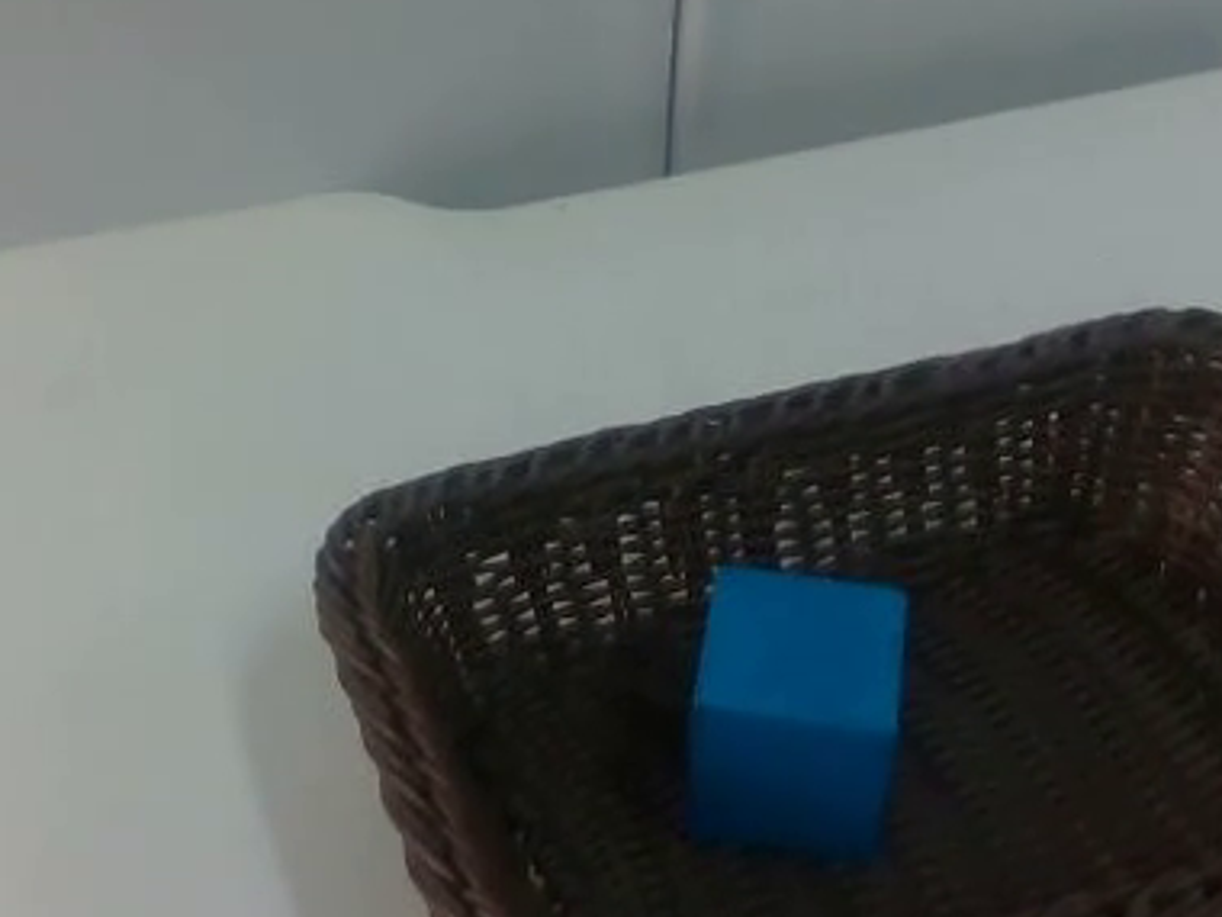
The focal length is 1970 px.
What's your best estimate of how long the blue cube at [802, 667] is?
Approximately 2.7 in
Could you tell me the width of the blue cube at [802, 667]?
Approximately 1.9 in
